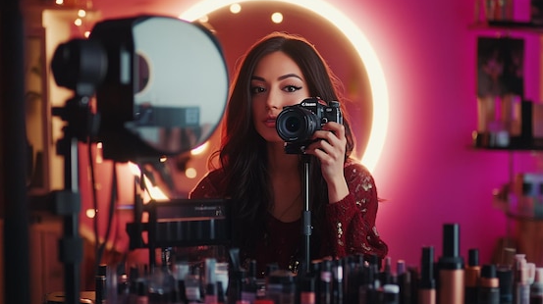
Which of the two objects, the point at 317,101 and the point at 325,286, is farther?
the point at 317,101

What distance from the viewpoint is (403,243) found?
296 cm

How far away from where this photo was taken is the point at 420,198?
9.71ft

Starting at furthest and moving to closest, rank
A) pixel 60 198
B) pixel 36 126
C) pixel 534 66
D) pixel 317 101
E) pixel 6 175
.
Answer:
pixel 534 66
pixel 36 126
pixel 317 101
pixel 60 198
pixel 6 175

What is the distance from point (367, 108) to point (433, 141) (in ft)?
1.16

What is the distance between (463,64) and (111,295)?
2.33 m

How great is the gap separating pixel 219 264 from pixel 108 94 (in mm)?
305

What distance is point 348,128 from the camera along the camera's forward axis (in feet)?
5.96

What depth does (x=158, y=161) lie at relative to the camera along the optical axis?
0.92 m

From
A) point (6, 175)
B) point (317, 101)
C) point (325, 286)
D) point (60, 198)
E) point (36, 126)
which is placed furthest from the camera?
point (36, 126)

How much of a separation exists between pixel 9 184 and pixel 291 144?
86 cm

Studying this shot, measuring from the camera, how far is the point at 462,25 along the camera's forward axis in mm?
2994

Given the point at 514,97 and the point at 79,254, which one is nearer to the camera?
the point at 79,254

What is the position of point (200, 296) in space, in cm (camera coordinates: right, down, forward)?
(-9, 19, 98)

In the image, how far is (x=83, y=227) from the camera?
270cm

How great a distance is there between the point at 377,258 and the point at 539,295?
0.73ft

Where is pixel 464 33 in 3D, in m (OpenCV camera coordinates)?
(0.77, -0.47, 3.00)

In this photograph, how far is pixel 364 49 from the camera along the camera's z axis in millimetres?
2776

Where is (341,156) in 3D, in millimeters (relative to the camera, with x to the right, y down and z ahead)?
(141, 9, 1523)

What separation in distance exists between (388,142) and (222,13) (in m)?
0.81

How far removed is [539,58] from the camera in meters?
3.08

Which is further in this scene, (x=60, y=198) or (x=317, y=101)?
(x=317, y=101)

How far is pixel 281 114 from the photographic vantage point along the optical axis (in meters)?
1.41
